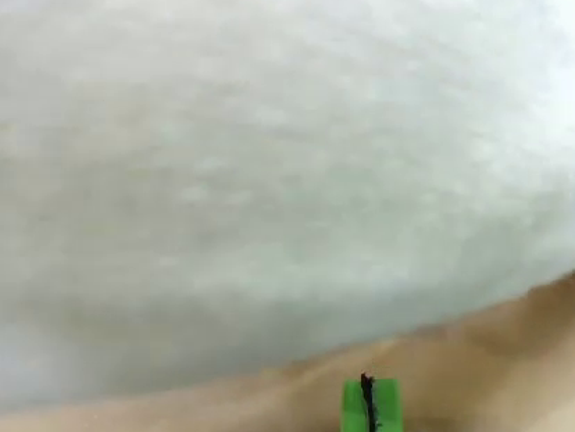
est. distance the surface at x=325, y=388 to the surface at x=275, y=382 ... 1.8 centimetres
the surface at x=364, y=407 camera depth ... 12.3 centimetres
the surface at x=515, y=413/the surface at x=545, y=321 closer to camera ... The surface at x=515, y=413
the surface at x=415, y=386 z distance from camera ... 16.7 centimetres
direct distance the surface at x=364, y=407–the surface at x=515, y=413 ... 7.3 centimetres
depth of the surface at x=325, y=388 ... 16.8 centimetres
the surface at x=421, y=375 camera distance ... 17.1 centimetres
